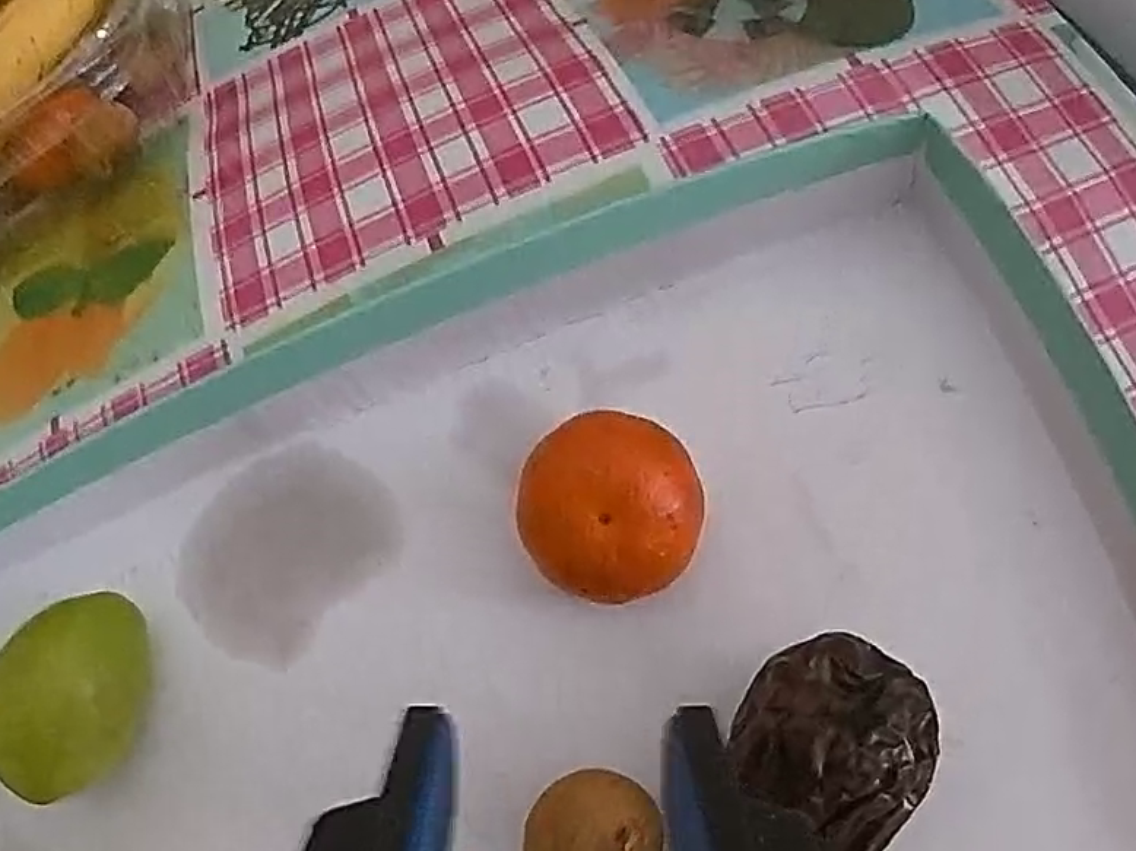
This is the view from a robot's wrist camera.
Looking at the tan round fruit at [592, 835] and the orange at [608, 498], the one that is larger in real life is the orange.
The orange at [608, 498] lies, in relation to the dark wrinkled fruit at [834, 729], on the left side of it in the image.
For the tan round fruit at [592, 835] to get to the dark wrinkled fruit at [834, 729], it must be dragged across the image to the right.
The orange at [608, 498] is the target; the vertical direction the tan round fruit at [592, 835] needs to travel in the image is up.
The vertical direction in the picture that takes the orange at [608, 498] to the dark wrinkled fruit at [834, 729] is down.
